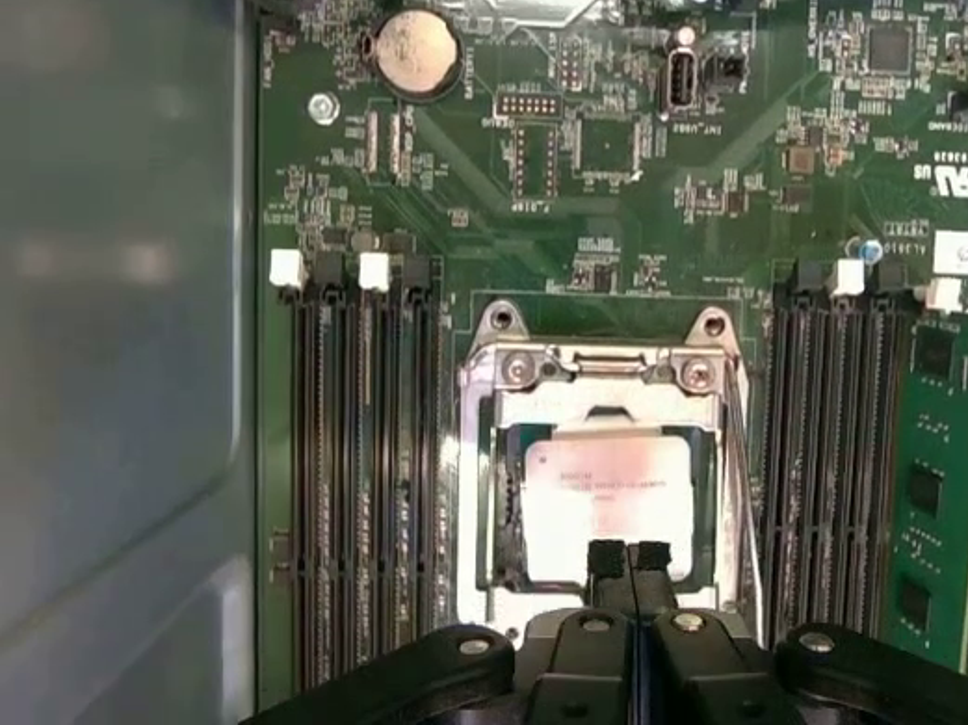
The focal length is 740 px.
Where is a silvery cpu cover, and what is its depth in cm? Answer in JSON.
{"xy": [604, 372], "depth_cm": 18.9}
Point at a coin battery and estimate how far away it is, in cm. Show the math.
Position in the image: (418, 54)
Edges: (392, 15), (440, 87)
Size in pixels = √((440 − 392)² + (87 − 15)²) = 87 px
Actual size ≈ 2.1 cm
Distance from the camera = focal length × actual size / size in pixels = 740 × 2.1 / 87 = 17.9 cm
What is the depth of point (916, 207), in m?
0.198
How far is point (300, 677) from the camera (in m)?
0.194
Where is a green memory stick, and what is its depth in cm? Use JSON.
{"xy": [924, 467], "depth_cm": 18.4}
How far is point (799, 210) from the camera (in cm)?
19.6
